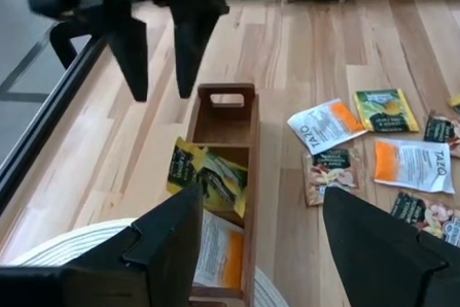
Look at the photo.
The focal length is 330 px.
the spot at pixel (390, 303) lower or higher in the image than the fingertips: lower
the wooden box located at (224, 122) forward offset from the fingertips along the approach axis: 12.8 inches
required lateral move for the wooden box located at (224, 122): left
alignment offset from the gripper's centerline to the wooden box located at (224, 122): 1.2 inches left, 2.6 inches down
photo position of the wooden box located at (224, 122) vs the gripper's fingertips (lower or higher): higher
